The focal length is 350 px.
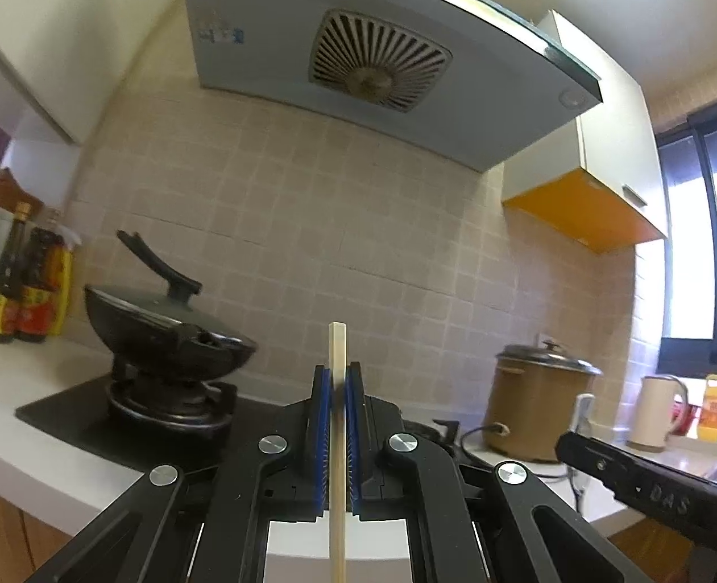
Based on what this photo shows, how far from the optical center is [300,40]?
0.633m

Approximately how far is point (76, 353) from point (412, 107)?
1002 millimetres

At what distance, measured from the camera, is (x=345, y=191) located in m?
0.883

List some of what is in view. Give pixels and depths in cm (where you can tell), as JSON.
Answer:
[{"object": "black lidded wok", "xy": [164, 334], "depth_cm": 37.0}, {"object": "curved glass-fronted range hood", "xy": [374, 55]}]

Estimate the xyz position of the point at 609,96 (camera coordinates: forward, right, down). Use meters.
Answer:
(0.784, 0.825, -0.623)

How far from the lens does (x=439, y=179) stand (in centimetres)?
96.2

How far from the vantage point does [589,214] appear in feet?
2.950

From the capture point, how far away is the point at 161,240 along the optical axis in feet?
2.453

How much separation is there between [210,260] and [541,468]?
2.850ft

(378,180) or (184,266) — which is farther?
(378,180)

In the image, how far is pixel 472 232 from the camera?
3.217ft

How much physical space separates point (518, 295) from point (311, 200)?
685 mm

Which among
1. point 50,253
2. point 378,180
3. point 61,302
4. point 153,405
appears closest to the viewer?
point 153,405

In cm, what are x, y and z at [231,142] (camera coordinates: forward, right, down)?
(80.7, -32.7, -38.8)

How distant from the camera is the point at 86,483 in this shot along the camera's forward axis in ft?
0.673

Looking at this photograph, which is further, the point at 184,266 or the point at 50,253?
the point at 184,266

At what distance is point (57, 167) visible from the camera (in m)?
0.634

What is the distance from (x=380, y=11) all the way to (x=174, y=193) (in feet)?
2.080
